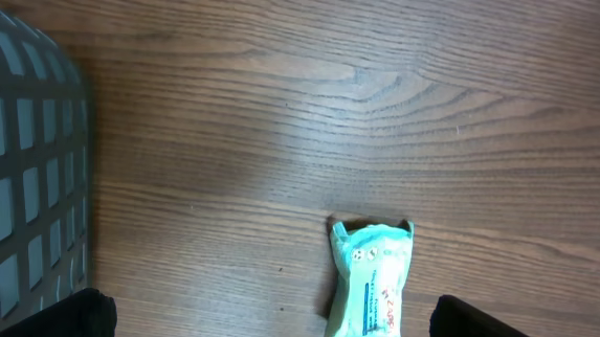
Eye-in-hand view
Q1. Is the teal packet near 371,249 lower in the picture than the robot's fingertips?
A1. no

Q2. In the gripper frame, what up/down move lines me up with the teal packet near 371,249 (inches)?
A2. 3.9 in down

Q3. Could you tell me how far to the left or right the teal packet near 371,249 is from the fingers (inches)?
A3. 3.4 in to the right

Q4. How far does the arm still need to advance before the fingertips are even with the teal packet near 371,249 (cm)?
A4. ~16.4 cm

